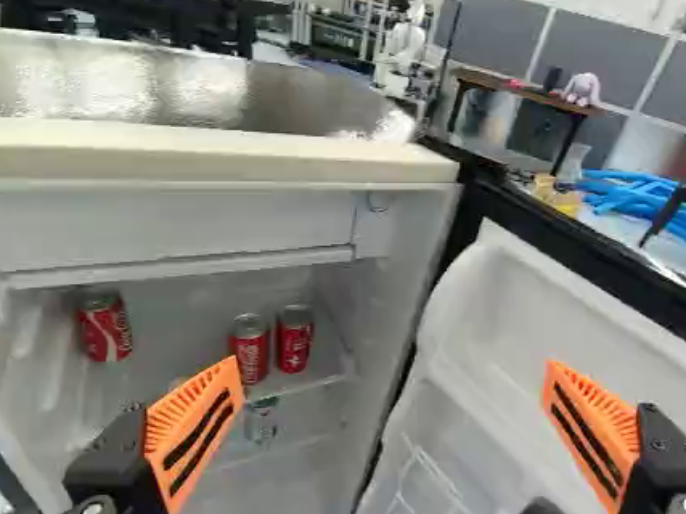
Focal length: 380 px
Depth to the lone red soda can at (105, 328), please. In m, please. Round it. 0.57
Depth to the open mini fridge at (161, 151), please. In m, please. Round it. 0.28
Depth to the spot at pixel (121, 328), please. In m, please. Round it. 0.59
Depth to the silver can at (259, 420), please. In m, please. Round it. 0.66
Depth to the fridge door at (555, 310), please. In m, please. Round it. 0.32
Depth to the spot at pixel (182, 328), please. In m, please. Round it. 0.75
